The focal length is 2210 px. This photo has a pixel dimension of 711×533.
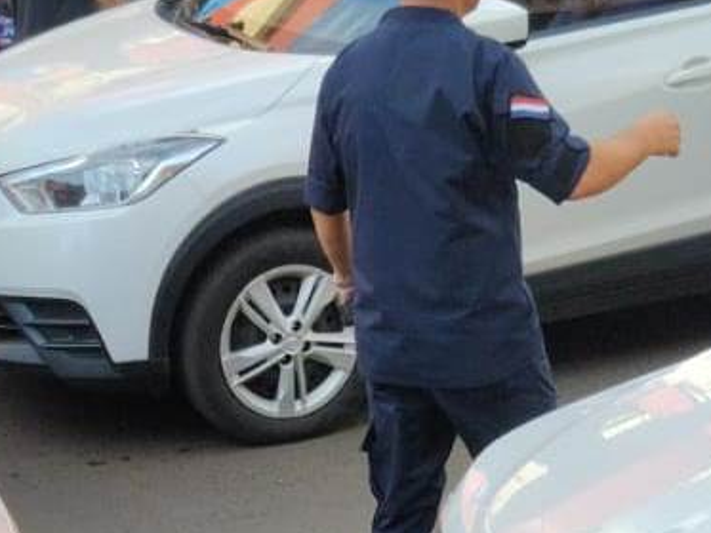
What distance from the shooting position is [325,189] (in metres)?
4.86

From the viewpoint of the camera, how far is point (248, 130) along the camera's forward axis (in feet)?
21.5

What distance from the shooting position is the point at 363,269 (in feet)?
15.7

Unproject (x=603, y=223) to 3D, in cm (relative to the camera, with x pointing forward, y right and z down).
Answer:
(687, 77, -13)

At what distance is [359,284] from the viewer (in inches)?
190

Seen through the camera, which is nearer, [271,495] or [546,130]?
[546,130]

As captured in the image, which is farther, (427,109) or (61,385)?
(61,385)

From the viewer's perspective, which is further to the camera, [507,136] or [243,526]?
[243,526]

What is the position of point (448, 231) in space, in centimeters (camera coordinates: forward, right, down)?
(463, 20, -7)

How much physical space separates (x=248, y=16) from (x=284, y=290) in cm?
93

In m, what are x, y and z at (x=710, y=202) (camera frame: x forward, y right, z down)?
(6.95, 1.11, -0.20)

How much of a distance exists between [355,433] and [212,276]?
708 millimetres

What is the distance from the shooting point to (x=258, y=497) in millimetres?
6411

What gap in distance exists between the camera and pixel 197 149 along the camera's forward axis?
6488 millimetres

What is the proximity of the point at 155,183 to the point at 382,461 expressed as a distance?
174cm

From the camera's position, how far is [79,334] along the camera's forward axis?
258 inches

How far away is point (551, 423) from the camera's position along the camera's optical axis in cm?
417

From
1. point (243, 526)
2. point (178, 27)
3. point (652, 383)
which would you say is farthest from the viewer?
point (178, 27)

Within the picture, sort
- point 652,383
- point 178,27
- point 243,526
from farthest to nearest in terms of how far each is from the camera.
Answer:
point 178,27, point 243,526, point 652,383

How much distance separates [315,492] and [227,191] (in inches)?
36.2

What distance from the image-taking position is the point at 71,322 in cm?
654

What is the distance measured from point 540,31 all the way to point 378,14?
50 centimetres

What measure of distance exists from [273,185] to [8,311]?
2.93 feet
